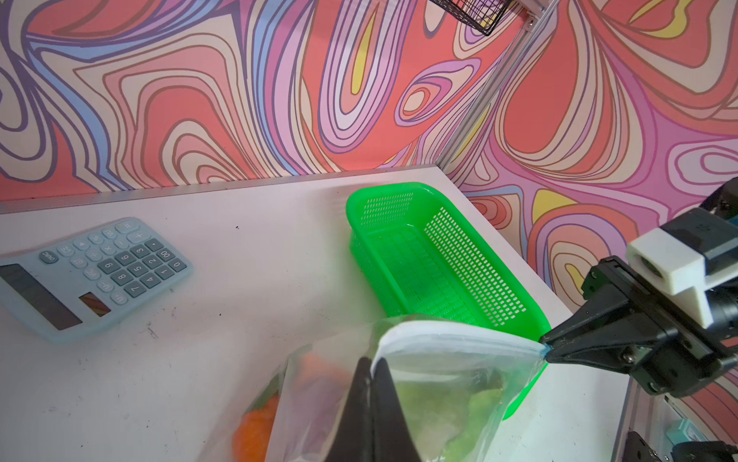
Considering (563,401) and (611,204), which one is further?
(611,204)

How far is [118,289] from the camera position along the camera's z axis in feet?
1.002

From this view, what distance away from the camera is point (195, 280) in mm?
366

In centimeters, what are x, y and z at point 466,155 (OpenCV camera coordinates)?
(33.1, -23.9, 87.0)

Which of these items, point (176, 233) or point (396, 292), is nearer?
point (396, 292)

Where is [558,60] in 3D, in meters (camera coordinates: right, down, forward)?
(0.477, -0.400, 0.642)

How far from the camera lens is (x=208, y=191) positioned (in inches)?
18.87

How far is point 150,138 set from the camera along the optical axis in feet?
1.296

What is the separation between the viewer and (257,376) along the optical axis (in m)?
0.326

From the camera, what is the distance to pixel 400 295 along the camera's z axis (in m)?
0.364

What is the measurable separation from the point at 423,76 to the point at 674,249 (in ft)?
1.891

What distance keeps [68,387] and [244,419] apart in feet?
0.556

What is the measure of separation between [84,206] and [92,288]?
149 millimetres

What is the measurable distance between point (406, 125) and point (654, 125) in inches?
20.89

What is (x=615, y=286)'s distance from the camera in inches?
9.22

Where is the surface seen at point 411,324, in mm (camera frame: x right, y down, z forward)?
(17, 34, 101)

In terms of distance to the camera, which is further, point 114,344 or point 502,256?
point 502,256

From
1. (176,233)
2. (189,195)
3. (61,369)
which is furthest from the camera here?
(189,195)

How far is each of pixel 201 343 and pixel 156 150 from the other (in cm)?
29.3

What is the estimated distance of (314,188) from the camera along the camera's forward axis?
580mm

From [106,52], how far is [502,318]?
69.8cm

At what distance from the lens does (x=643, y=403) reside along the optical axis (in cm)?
56.6

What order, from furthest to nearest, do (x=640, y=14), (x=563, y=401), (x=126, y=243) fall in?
1. (x=640, y=14)
2. (x=563, y=401)
3. (x=126, y=243)
